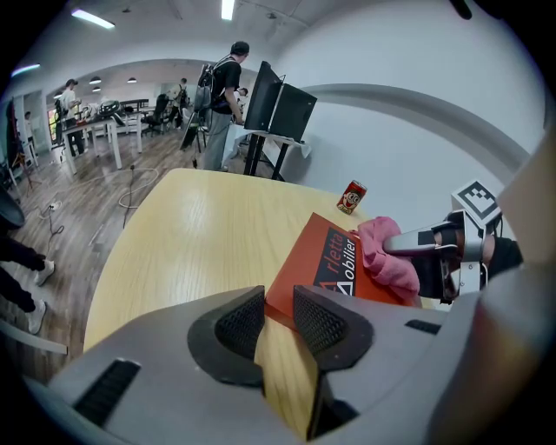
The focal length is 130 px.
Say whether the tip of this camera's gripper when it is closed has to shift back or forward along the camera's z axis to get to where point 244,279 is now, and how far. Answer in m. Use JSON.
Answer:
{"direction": "forward", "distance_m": 0.030}

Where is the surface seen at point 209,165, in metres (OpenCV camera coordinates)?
(-0.792, -0.641, 1.339)

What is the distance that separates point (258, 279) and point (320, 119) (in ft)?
6.098

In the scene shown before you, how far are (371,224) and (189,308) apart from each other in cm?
26.4

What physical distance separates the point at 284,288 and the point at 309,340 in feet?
0.161

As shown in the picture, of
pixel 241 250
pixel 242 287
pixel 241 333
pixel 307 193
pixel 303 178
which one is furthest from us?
pixel 303 178

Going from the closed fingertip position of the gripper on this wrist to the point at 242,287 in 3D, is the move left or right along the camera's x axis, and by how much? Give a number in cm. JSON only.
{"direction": "left", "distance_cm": 4.7}

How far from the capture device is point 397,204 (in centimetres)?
69.0

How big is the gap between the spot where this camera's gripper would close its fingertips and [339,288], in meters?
0.063

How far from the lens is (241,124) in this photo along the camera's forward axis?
3.644ft

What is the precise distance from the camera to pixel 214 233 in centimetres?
17.4

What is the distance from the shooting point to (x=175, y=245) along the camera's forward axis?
0.457ft

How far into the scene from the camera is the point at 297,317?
99 millimetres

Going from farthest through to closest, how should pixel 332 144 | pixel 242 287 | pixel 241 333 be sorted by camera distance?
pixel 332 144
pixel 242 287
pixel 241 333

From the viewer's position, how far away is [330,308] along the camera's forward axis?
6.9cm

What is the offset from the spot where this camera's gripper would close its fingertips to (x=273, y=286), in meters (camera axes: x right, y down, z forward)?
(-0.013, 0.006, 0.002)

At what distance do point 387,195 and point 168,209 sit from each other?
3.666 feet

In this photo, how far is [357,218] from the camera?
355 mm

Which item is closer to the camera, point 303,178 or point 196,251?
point 196,251

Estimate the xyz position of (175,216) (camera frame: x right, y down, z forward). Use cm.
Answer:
(-15.9, -0.7, 17.0)

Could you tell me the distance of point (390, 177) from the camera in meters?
0.726

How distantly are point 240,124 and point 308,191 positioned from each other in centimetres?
124.4

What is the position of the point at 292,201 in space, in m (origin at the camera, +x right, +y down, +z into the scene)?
(0.033, -0.048, 0.308)

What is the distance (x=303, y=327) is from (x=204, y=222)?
0.604 ft

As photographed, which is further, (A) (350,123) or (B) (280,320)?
(A) (350,123)

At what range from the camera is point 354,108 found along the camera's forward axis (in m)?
0.905

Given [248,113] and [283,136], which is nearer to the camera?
[248,113]
